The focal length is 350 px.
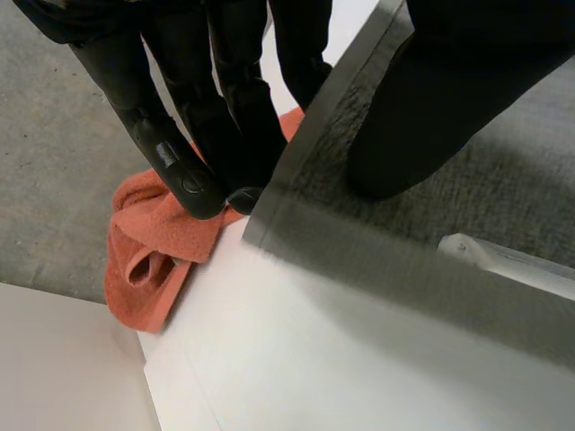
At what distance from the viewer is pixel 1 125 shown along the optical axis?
441mm

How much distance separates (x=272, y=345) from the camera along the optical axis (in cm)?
30.5

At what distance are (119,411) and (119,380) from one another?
49 millimetres

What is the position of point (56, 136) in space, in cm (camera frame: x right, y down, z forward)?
(-31.5, -11.1, 47.4)

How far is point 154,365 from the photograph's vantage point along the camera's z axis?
423mm

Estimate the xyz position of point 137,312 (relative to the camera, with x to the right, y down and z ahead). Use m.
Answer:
(-0.186, 0.117, 0.433)

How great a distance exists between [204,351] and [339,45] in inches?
14.05

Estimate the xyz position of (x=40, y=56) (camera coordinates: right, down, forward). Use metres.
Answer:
(-0.311, -0.204, 0.439)

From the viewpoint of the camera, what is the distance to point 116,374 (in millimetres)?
425

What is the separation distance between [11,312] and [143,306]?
0.168 m

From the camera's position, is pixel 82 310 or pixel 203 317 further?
pixel 82 310

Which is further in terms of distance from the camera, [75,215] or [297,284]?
[75,215]

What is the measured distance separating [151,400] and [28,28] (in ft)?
1.553

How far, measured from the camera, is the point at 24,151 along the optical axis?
0.461 meters

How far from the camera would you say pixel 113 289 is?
431 millimetres

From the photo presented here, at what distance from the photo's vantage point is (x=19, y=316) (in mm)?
438

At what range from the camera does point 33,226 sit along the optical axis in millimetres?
492

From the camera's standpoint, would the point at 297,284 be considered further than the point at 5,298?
No

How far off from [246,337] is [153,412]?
17.3 centimetres

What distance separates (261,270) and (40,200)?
360mm

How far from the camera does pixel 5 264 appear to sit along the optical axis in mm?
488
